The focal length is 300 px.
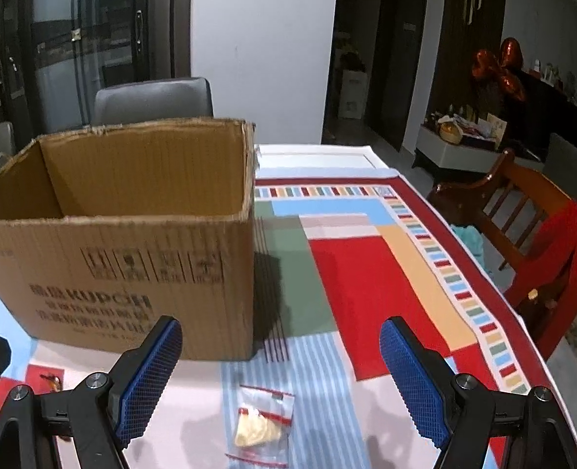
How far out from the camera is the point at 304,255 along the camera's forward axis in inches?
13.66

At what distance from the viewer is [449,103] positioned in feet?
6.805

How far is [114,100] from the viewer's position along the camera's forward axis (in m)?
0.710

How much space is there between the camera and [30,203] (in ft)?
0.723

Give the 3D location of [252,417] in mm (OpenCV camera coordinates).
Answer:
(-25, 132, 188)

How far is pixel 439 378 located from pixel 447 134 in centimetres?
225.6

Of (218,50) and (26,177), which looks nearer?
(26,177)

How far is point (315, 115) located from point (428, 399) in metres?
1.374

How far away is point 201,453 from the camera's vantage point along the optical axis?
16.7 centimetres

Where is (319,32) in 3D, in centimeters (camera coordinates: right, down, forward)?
(13.5, -85.3, 106.5)

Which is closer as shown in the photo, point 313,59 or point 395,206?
point 395,206

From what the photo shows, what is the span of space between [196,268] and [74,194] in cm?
22.9

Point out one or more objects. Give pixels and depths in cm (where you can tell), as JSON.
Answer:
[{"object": "red cloth", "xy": [565, 245]}, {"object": "yellow snack", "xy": [260, 423], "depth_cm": 18.4}]

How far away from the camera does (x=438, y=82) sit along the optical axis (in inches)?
77.52

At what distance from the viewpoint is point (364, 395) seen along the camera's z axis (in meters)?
0.215

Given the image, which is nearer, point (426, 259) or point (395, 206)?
point (426, 259)

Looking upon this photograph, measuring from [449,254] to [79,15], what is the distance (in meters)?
1.643

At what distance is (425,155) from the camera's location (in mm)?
2186
